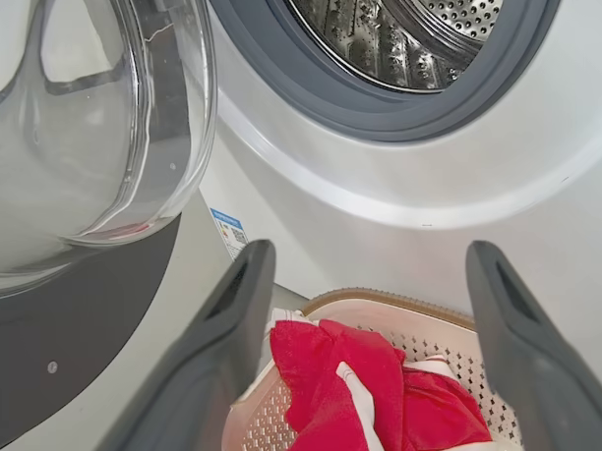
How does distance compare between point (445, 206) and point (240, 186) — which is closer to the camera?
point (445, 206)

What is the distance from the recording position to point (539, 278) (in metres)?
0.380

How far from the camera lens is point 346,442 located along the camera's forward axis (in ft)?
1.300

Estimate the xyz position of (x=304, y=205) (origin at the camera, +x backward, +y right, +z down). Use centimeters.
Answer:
(-55.0, 0.6, -2.3)

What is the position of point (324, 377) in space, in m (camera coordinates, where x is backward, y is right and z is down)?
(-0.460, 0.024, 0.140)

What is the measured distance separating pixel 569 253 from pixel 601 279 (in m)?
0.029

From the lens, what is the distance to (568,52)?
27.2cm

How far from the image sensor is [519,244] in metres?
0.371

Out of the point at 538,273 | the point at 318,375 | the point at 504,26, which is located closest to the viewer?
the point at 504,26

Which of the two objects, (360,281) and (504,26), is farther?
(360,281)

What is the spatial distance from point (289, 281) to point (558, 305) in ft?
1.284

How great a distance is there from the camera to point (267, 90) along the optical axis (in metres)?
0.499

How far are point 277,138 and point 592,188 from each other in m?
0.329

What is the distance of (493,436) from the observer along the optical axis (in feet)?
1.595

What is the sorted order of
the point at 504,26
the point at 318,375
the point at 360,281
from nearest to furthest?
the point at 504,26
the point at 318,375
the point at 360,281

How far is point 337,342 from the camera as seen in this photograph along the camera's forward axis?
0.463 meters

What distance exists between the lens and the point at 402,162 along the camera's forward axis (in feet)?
1.410

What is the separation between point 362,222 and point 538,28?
263mm

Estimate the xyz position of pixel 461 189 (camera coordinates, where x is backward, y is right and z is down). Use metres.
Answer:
(-0.397, 0.139, -0.031)

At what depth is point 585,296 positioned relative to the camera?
0.361 meters

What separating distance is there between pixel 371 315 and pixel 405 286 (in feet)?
0.165

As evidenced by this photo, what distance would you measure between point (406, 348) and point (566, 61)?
350mm

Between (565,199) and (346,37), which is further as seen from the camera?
(346,37)
